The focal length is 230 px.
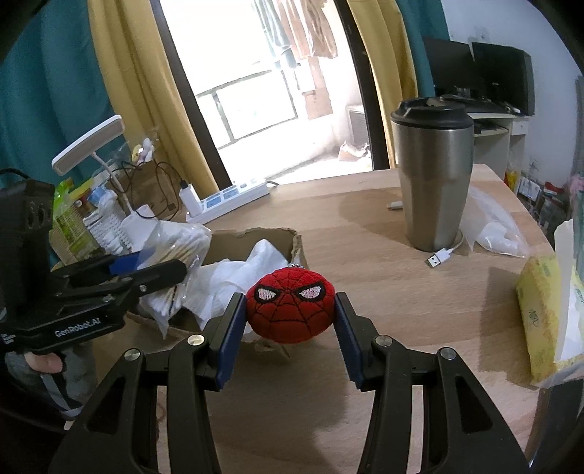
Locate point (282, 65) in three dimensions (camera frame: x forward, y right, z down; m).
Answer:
(1.195, -0.040, -1.175)

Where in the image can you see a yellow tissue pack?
(540, 314)

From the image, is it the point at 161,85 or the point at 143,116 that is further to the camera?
the point at 143,116

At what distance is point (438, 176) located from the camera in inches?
6.64

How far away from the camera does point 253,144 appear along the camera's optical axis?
2.221 metres

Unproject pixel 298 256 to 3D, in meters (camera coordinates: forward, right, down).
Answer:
(0.210, 0.009, 0.017)

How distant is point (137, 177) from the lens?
46.0 cm

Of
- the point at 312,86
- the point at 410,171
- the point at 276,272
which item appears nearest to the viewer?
the point at 276,272

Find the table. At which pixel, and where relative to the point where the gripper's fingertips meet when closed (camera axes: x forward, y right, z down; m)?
[383, 292], offset (0.090, 0.100, 0.021)

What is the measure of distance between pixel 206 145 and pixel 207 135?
0.119 feet

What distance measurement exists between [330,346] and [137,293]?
17.1cm

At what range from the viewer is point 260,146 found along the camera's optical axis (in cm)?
224.8

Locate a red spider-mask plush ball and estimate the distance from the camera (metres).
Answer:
(290, 310), 0.107 metres

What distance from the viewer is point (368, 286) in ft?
0.764

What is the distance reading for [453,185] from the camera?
16.8 cm

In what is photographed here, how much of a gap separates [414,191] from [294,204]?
23.9cm

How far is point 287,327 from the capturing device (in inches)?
4.13

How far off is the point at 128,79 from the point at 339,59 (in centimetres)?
133.0

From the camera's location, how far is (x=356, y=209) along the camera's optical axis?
0.343 m

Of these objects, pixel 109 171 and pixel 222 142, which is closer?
pixel 109 171
